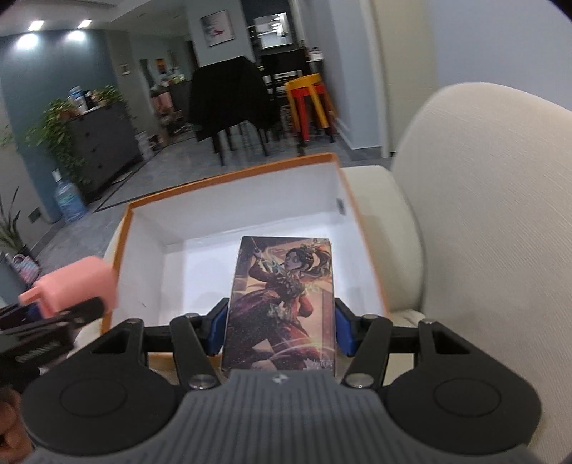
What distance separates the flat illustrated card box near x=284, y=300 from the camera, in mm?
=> 117 millimetres
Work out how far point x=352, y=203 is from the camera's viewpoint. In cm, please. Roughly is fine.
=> 27 centimetres
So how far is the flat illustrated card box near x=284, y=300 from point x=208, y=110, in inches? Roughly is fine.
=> 81 inches
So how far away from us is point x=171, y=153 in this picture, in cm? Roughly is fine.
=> 302 centimetres
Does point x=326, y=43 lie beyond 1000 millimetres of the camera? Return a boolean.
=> true
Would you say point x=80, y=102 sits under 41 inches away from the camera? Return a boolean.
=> false
